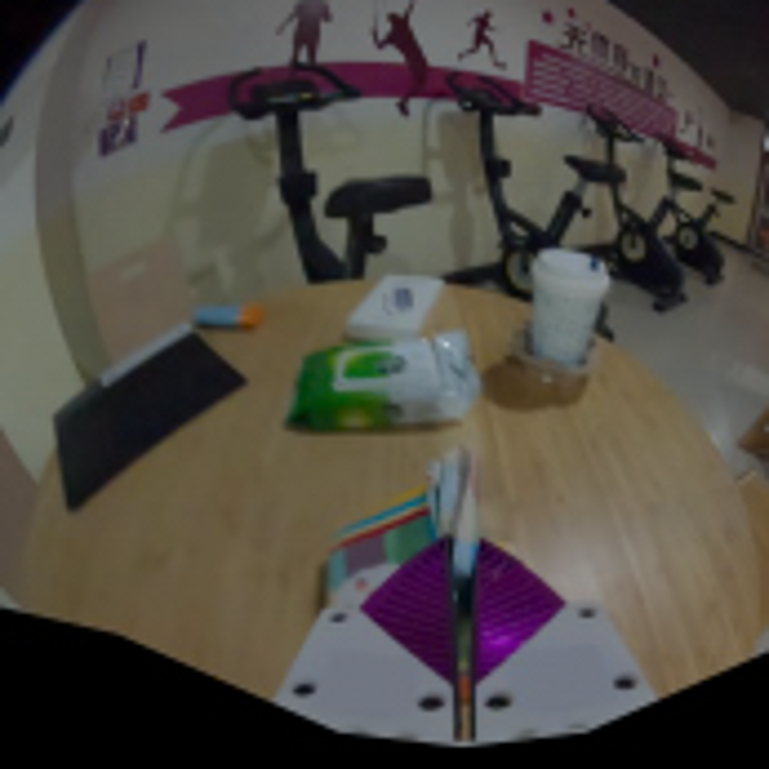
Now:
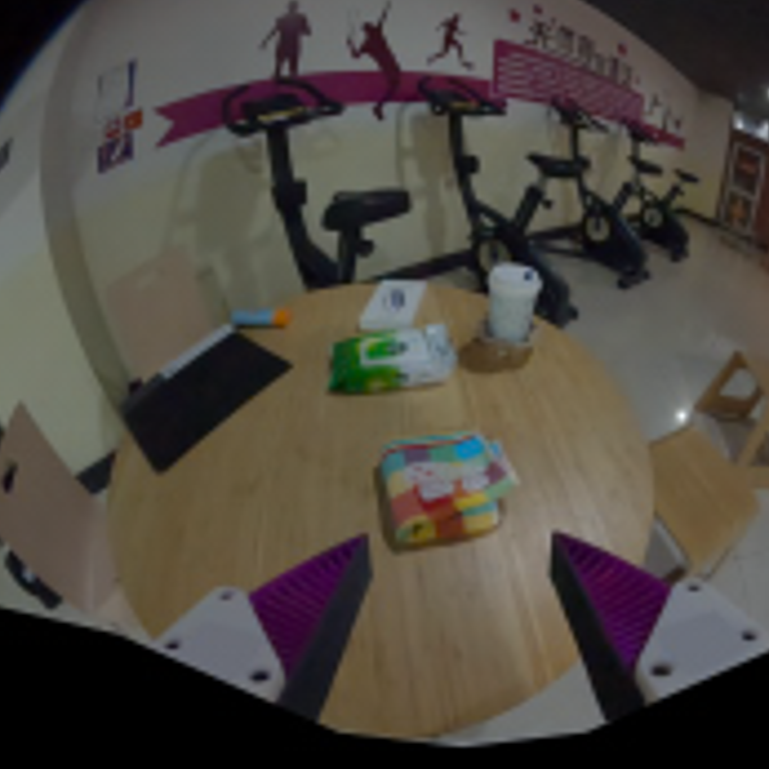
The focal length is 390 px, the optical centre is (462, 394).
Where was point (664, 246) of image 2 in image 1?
[698, 270]
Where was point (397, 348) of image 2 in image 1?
[391, 366]
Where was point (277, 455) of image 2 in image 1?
[199, 517]
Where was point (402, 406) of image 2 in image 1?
[389, 457]
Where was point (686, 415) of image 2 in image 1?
[729, 454]
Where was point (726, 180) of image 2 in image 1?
[757, 203]
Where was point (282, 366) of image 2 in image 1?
[235, 381]
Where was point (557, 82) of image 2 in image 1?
[593, 90]
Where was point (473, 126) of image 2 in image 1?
[505, 127]
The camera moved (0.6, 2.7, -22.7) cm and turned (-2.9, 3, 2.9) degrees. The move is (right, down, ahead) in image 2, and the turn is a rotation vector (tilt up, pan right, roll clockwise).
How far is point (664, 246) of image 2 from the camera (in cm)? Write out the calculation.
Same point in image 1: (698, 270)
Lens distortion: too large to triangulate
Depth ≈ 395.9 cm
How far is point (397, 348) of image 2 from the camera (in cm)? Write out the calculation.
Same point in image 1: (391, 366)
Lens distortion: small
With the camera's turn undone = (391, 366) rotated by (2.9, -3, -2.9) degrees = (367, 350)
Parallax in x = 367 - 397 = -30 px
Pixels from centre = 367 - 462 = -95 px
Depth = (focal length · move right - pixels from centre · move ahead) / parallax = (390 · 0.6 - (-95) · (-22.7)) / (-30) = (234 - 2156.5) / (-30) = -1922.5 / (-30) = 64.1 cm
